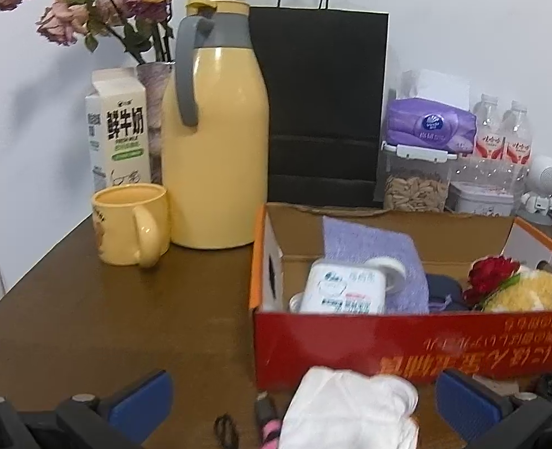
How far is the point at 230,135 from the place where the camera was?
0.48 m

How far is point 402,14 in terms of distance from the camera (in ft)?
2.12

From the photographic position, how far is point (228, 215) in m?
0.51

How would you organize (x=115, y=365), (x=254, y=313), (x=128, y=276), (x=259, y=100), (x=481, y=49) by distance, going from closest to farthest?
(x=254, y=313)
(x=115, y=365)
(x=128, y=276)
(x=259, y=100)
(x=481, y=49)

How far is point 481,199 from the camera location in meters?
0.62

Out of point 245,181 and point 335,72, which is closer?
point 245,181

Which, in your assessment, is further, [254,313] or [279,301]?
[279,301]

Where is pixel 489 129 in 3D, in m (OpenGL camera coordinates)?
(0.388, 0.184, -0.680)

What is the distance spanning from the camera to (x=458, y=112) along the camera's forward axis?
56.6 cm

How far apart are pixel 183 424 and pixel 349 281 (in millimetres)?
166

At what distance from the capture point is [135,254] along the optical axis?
47.1cm

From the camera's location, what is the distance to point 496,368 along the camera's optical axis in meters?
0.28

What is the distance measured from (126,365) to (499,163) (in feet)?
2.26

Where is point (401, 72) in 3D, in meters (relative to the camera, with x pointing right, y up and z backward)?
(0.218, 0.275, -0.681)

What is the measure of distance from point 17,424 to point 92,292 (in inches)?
14.82

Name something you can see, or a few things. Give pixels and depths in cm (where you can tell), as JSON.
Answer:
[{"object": "white bottle", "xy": [343, 285], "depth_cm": 31.7}, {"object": "black paper bag", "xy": [321, 105], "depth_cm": 60.4}, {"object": "purple cloth", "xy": [371, 246]}, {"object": "yellow thermos", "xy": [217, 133], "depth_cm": 47.5}, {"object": "milk carton", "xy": [117, 130], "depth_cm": 54.9}, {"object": "yellow mug", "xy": [131, 224], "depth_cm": 45.5}]

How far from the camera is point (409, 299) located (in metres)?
0.33

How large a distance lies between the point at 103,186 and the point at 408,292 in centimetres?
45.2
